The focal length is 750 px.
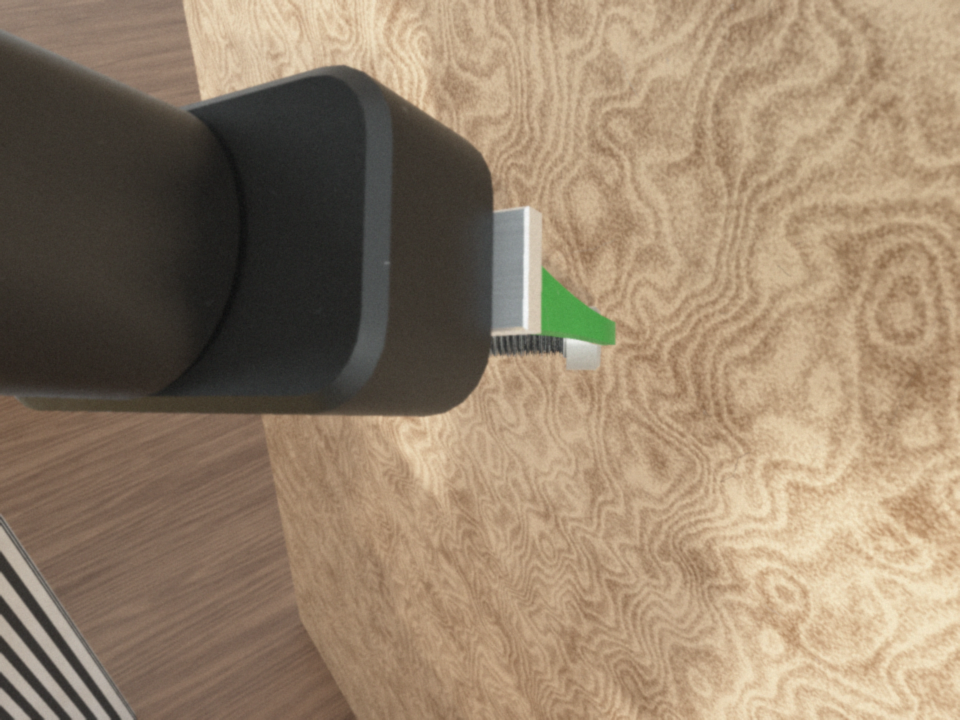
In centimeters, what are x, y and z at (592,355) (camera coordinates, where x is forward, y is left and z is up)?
(21.1, -3.2, 0.1)

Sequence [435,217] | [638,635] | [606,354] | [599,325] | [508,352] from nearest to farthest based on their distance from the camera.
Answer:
1. [435,217]
2. [599,325]
3. [508,352]
4. [606,354]
5. [638,635]

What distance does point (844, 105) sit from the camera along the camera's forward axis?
172mm

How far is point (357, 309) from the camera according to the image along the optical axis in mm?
94

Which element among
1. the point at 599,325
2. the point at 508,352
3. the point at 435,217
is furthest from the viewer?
the point at 508,352

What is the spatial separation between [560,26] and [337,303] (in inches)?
7.03

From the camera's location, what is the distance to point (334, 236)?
97mm

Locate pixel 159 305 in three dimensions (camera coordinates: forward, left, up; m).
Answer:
(0.093, 0.040, 0.007)

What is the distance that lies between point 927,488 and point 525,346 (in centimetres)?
11.1

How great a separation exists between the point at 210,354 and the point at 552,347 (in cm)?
12.4

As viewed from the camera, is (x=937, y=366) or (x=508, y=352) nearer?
(x=937, y=366)

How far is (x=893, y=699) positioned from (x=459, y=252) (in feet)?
0.696

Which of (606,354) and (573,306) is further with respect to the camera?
(606,354)

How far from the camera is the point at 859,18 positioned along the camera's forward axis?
0.533ft

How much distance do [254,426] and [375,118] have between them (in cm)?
149.0

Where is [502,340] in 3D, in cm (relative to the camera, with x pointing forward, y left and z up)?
(21.8, -0.7, 0.6)

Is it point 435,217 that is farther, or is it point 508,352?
point 508,352

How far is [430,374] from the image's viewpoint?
0.106 metres

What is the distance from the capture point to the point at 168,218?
0.299ft

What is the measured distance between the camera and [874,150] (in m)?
0.170

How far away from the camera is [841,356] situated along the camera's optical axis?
198 millimetres

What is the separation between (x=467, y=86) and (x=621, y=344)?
4.61 inches

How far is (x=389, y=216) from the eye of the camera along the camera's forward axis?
9.5cm
